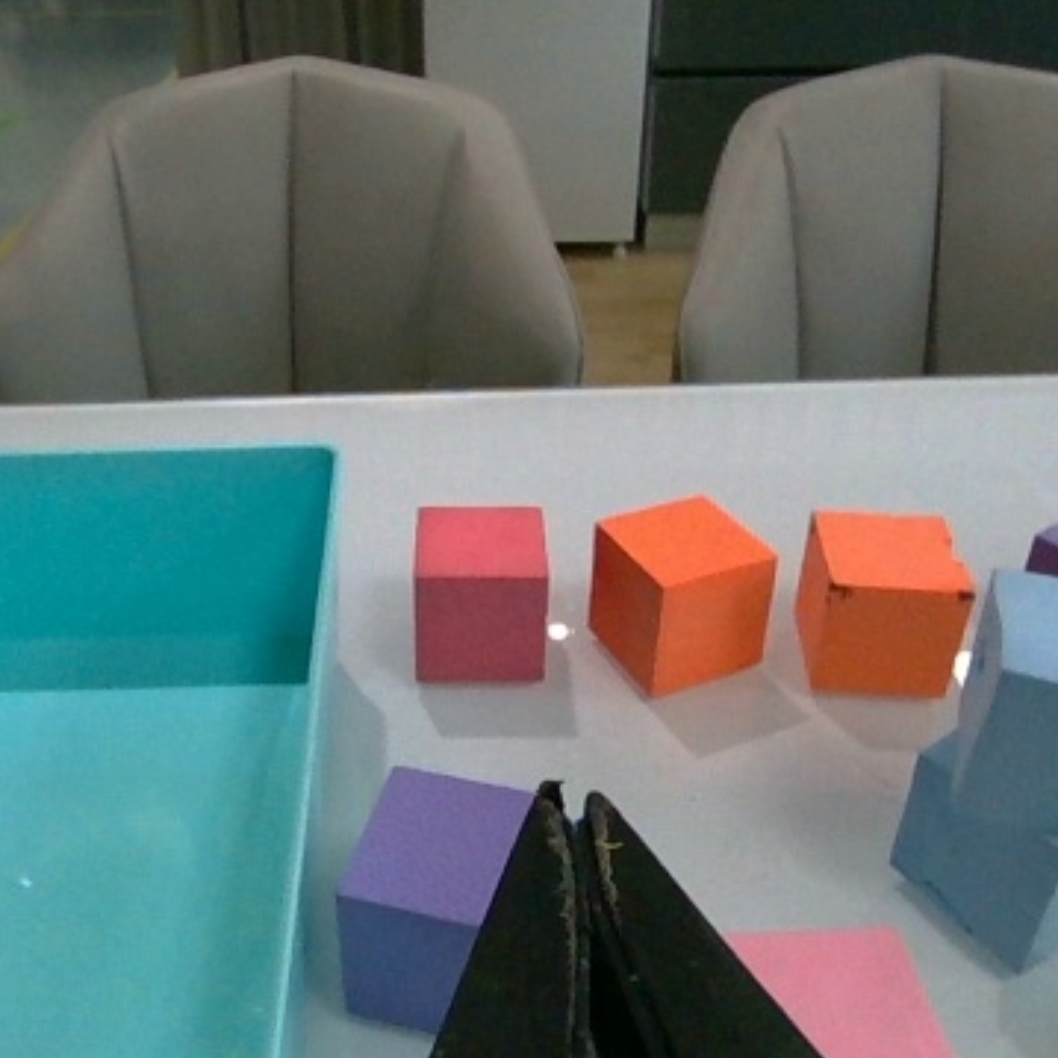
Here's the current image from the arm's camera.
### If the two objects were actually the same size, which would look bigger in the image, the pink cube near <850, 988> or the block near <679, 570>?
the pink cube

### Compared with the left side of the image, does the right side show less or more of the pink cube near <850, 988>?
more

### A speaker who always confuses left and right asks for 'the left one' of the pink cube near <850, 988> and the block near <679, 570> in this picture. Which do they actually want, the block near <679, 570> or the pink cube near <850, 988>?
the pink cube

